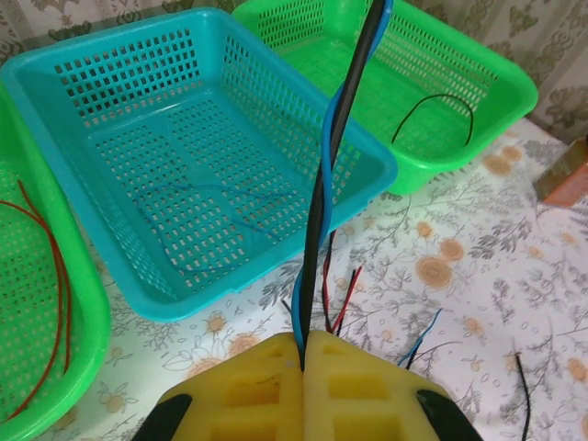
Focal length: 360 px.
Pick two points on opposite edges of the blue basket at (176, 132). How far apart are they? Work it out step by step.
Physical span ≈ 26.2 cm
Edge pixels: (72, 204), (302, 77)
Apparent span = √((302 - 72)² + (204 - 77)²) = 263 px
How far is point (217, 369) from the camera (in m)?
0.07
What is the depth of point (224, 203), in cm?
41.8
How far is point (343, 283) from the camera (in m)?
0.38
